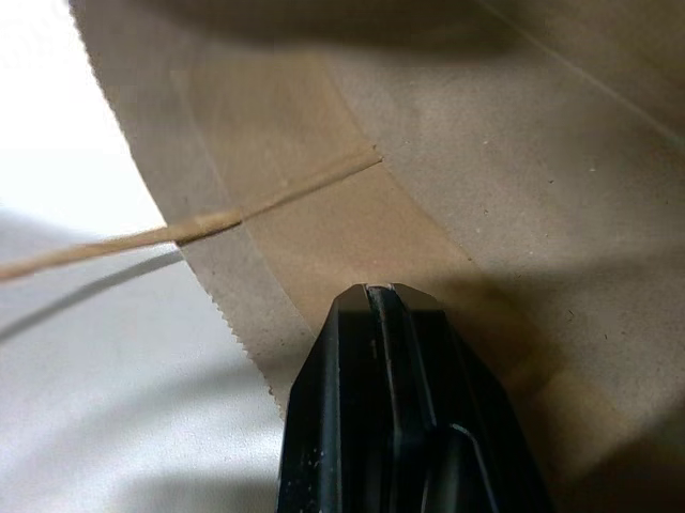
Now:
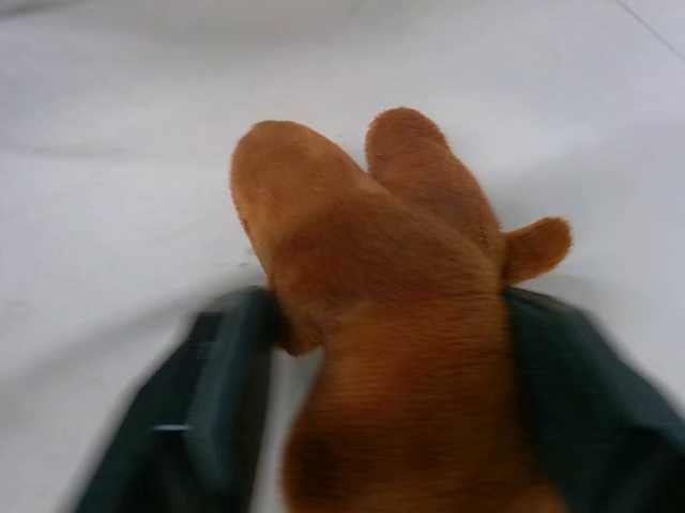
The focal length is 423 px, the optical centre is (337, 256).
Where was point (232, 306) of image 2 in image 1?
on the gripper
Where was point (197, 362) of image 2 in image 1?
on the gripper
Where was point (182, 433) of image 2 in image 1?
on the gripper
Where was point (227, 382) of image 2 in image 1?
on the gripper
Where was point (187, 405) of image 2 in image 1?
on the gripper
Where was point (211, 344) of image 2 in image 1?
on the gripper
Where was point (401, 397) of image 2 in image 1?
out of view
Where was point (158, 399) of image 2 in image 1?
on the gripper
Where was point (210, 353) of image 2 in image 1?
on the gripper
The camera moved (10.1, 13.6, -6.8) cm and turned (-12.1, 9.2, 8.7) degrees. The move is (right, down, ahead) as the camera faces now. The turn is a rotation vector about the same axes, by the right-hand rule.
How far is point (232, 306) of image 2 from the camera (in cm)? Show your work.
Match in image 1: it moves with the camera, so can't triangulate
Depth ≈ 8.3 cm
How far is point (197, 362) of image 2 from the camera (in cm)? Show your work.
Match in image 1: it moves with the camera, so can't triangulate
Depth ≈ 6.5 cm
